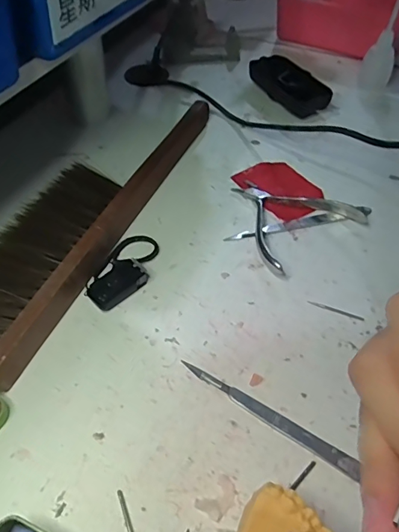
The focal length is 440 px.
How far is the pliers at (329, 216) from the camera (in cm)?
39.4
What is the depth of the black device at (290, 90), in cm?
52.4
